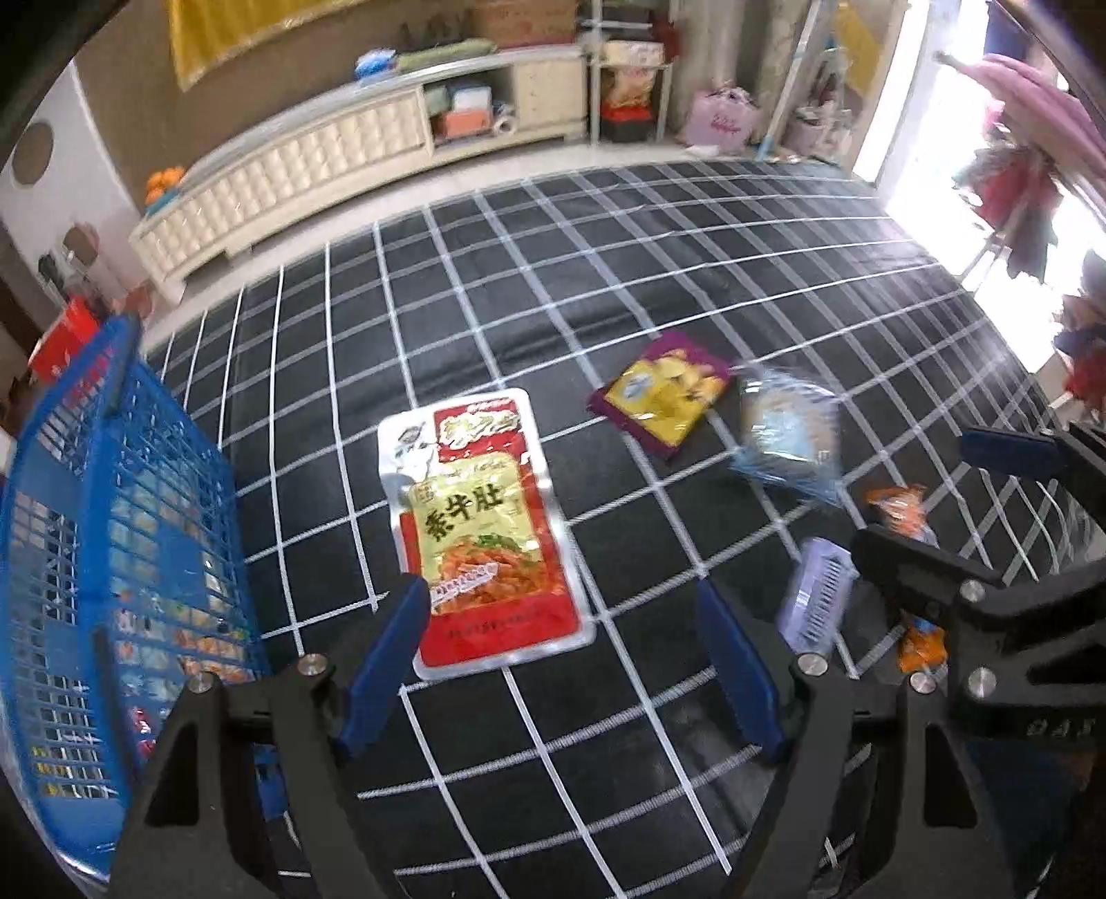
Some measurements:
Measured across, the red pouch seen at <484, 533> comes to 8.3 centimeters.
